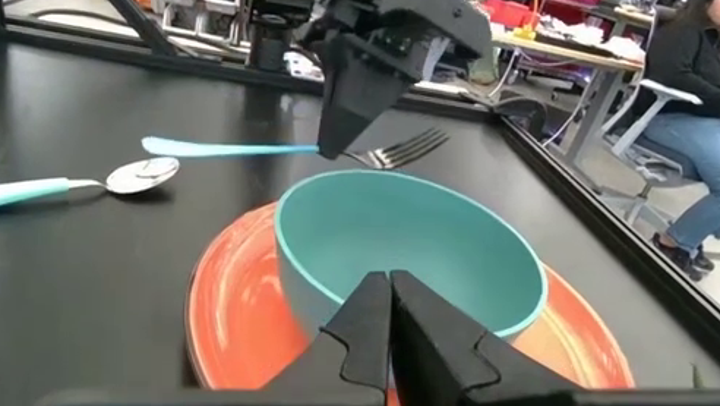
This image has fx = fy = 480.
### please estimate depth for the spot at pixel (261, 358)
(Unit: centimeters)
24.3 centimeters

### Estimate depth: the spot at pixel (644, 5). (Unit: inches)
143.4 inches

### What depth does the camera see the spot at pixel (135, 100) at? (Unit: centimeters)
51.6 centimeters

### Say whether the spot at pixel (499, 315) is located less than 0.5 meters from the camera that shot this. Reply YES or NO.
YES

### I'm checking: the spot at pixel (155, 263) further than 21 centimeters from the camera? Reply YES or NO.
YES

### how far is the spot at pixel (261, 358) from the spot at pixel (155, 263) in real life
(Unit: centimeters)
11.6 centimeters

